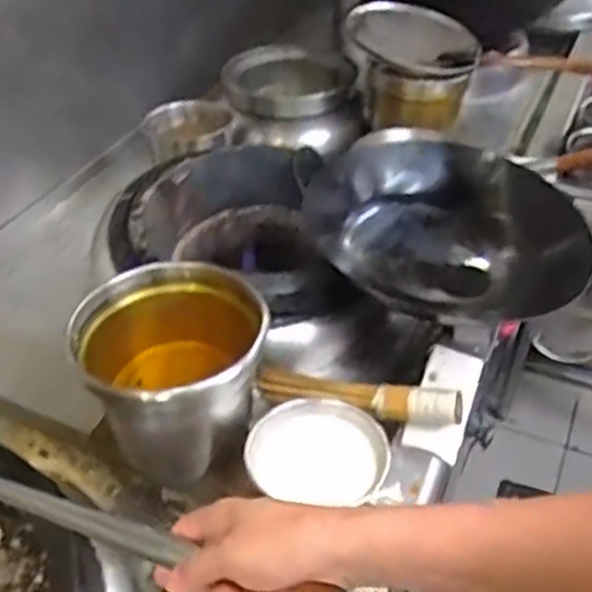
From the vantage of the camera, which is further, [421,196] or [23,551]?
[421,196]

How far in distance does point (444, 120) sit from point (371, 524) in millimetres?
1223

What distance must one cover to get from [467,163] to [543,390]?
990 mm

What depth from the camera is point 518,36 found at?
6.436ft

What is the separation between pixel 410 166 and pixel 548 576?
33.37 inches

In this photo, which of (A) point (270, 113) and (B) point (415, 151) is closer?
(B) point (415, 151)

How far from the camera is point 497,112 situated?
1664mm

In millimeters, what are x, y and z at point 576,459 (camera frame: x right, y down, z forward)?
(701, 407, 1709)

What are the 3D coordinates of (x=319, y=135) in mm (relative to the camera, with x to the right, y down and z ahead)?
(53, -365, 1563)

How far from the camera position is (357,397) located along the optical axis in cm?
93.2

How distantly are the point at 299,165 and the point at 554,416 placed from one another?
3.776 feet

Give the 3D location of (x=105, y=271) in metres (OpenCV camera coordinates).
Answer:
(-0.319, -0.041, 1.149)

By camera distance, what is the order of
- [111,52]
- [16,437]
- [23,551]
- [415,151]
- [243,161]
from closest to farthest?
[23,551] → [16,437] → [415,151] → [243,161] → [111,52]

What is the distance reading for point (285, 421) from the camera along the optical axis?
0.843 meters

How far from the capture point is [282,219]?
135.0cm

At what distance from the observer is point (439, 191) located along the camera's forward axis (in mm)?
1168

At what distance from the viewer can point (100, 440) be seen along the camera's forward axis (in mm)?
941

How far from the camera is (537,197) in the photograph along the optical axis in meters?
1.084

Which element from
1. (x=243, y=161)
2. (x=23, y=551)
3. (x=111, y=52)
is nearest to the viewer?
(x=23, y=551)

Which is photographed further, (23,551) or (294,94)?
(294,94)

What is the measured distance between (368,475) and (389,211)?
0.498m

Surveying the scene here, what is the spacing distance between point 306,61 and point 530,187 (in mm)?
784

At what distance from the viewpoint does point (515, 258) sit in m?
1.014
